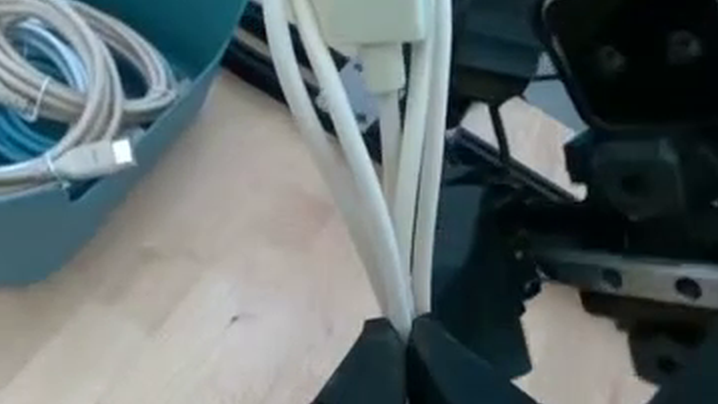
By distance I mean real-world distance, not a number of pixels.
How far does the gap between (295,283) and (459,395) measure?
387mm

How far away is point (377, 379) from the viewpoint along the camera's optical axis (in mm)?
81

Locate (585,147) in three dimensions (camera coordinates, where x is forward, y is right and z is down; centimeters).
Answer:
(18.3, 6.3, -1.5)

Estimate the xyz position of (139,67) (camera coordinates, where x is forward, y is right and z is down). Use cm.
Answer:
(46.2, -15.8, -9.6)

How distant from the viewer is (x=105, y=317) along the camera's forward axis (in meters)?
0.400

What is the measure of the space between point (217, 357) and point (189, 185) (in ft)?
0.454

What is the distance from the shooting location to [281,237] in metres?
0.478

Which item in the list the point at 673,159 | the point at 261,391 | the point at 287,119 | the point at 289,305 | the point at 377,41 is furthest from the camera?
the point at 287,119

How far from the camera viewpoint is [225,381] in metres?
0.399

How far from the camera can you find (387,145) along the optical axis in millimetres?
102

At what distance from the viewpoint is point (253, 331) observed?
42.6cm

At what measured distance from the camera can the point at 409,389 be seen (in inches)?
3.45

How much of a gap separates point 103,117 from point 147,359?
0.490ft

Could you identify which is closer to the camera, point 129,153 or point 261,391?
point 129,153

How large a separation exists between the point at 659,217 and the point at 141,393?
31.7 cm

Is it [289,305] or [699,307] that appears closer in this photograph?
[699,307]

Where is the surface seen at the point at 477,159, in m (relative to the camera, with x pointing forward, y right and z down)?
(0.565, 0.101, -0.036)

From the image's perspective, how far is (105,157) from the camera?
0.364 metres

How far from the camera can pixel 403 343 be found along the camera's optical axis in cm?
9.8

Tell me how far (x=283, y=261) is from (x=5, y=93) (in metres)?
0.208

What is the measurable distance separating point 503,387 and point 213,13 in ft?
1.465

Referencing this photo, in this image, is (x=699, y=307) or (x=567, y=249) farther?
(x=567, y=249)

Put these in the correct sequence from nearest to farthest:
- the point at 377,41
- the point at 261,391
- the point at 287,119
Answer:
1. the point at 377,41
2. the point at 261,391
3. the point at 287,119
